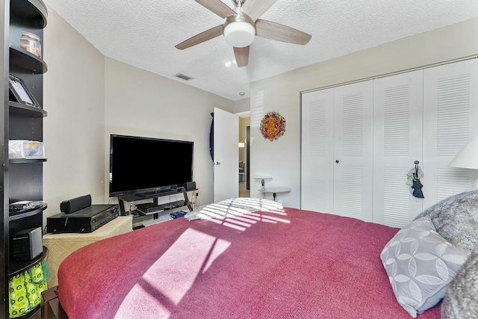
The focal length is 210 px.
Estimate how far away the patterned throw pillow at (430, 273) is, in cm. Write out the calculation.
Edges: (466, 249), (411, 317)
Real span ≈ 28.9 cm
Span in pixels = √((466 − 411)² + (317 − 249)²) = 87 px
Depth = focal length × real span / span in pixels = 210 × 28.9 / 87 = 69.8 cm
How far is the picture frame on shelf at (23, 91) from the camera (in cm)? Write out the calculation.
Edges: (9, 73), (32, 106)
Real span ≈ 26.7 cm
Span in pixels = √((32 − 9)² + (106 − 73)²) = 40 px
Depth = focal length × real span / span in pixels = 210 × 26.7 / 40 = 140.2 cm
